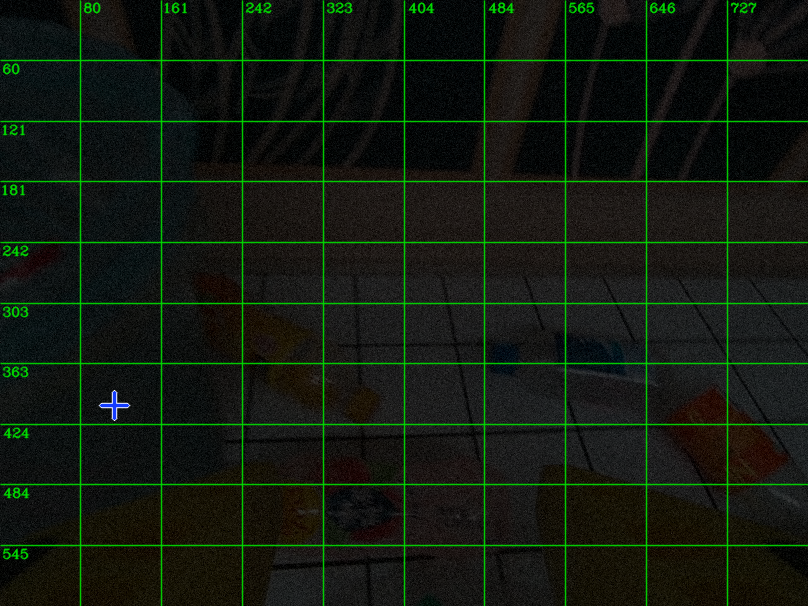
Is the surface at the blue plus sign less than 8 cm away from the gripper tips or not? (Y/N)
N
